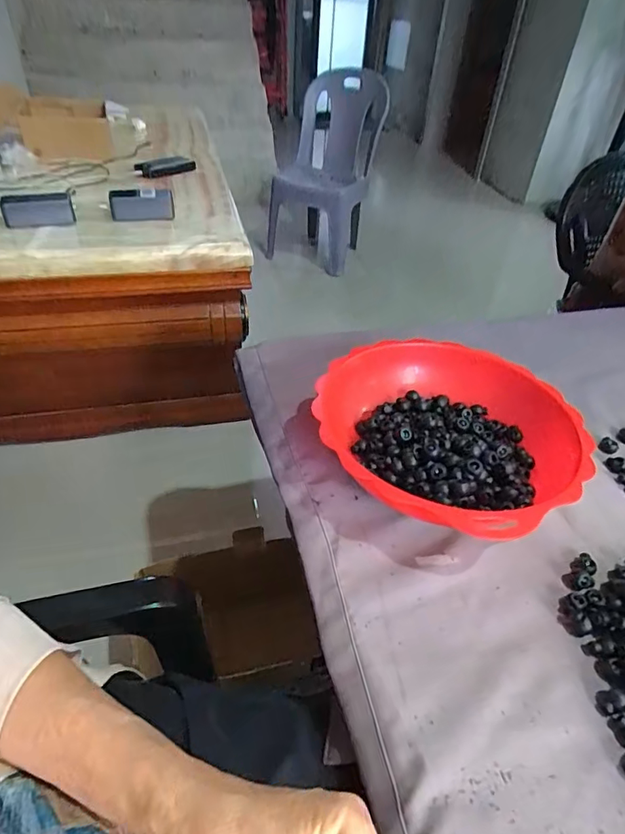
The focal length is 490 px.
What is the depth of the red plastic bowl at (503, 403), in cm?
46.3
